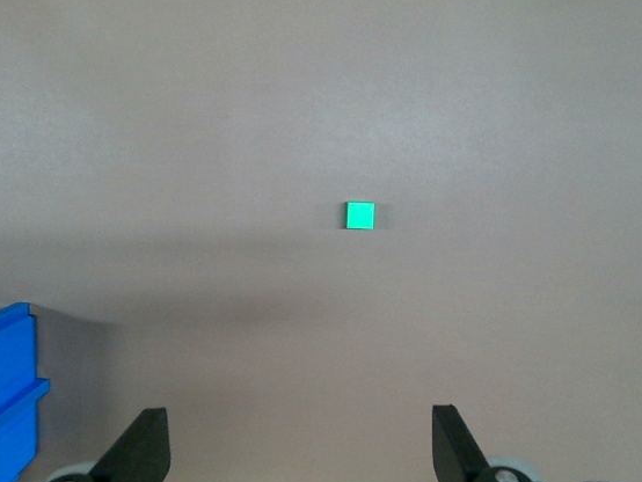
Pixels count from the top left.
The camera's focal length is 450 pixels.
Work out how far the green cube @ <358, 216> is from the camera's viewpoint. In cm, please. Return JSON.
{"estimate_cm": 60.6}
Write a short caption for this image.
Gripper above a small green cube
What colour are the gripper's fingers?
Black or dark grey
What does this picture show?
A small green cube sits on a plain greyish surface, with part of a blue plastic object at the left edge and two dark gripper fingers at the bottom.
